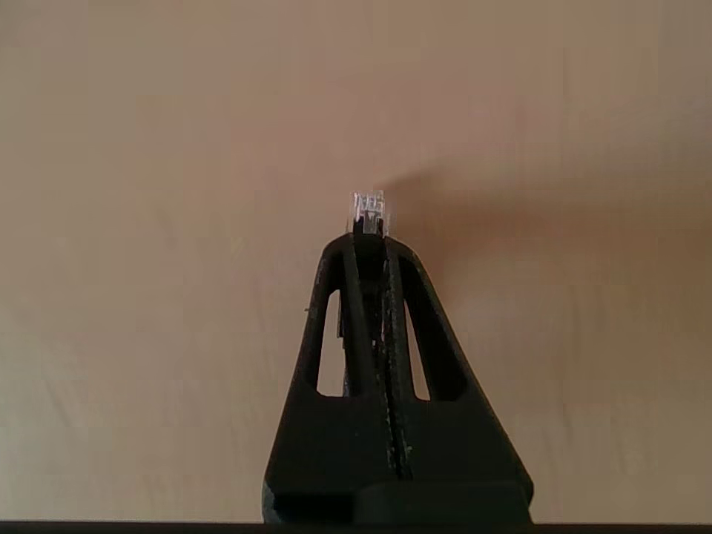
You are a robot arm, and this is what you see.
**Question:** Find the depth of point [394, 177].
A) 3.3 inches B) 5.9 inches
**Answer:** B)

**Question:** need distance point [73, 170] to point [673, 210]
A) 4.5 inches B) 2.8 inches C) 7.2 inches D) 11.6 inches
**Answer:** C)

**Question:** Give the depth of point [73, 170] relative to the camera.
A) 3.7 inches B) 5.5 inches
**Answer:** B)

**Question:** Report the depth value at point [673, 210].
A) 6.0 inches B) 4.1 inches C) 1.9 inches D) 2.8 inches
**Answer:** A)

